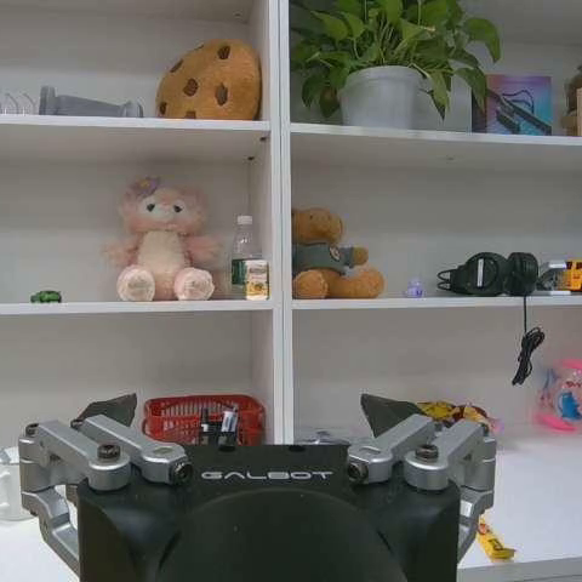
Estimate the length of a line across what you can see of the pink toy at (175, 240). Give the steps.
True size ≈ 19.0 cm
Endpoints: (125, 240), (215, 240)
Size in pixels = 215 - 125 = 90 px
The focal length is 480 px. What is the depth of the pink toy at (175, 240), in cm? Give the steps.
Distance = focal length * true size / size in pixels = 480 * 19.0 / 90 = 101.3 cm
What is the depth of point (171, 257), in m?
0.99
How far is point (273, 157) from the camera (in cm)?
91.9
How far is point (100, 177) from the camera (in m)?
1.10
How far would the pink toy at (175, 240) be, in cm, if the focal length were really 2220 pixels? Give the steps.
Distance = focal length * true size / size in pixels = 2220 * 19.0 / 90 = 468.7 cm
